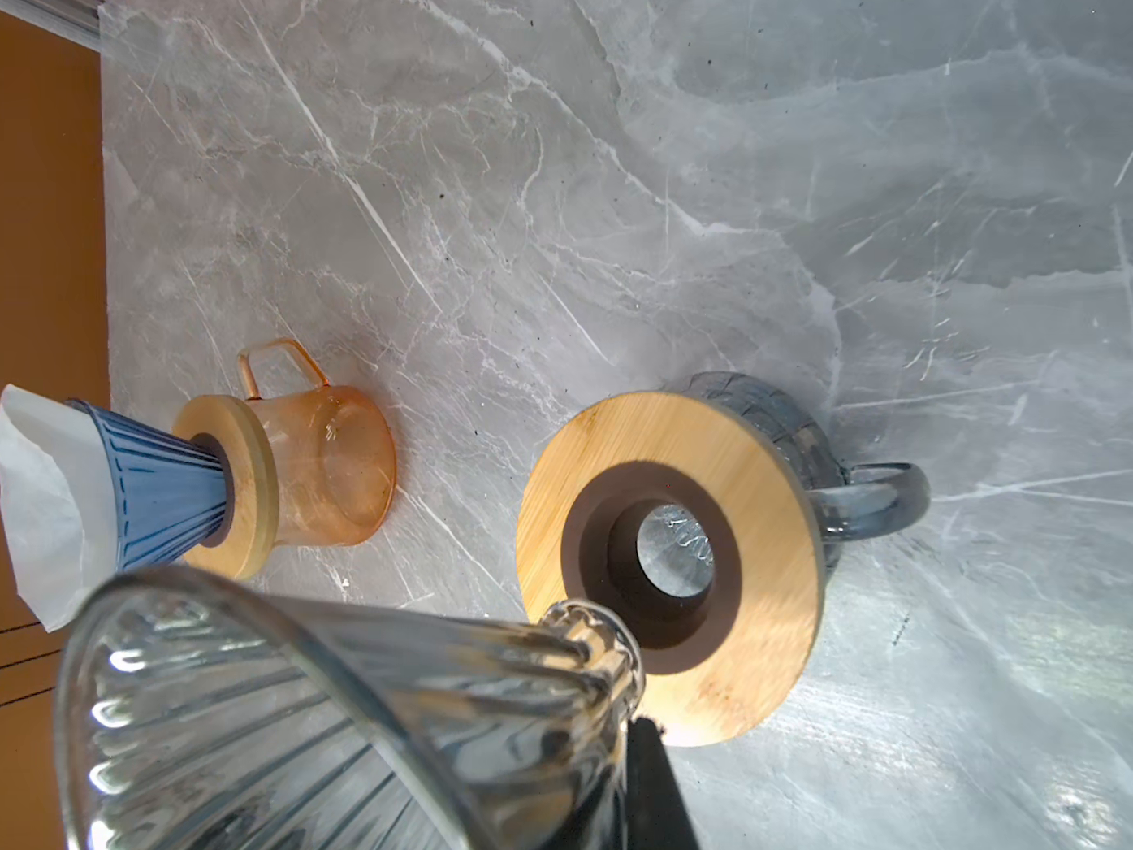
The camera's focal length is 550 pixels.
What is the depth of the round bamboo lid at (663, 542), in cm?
15.8
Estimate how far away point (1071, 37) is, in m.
0.196
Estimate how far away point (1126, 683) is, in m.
0.195
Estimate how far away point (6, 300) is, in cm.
54.1
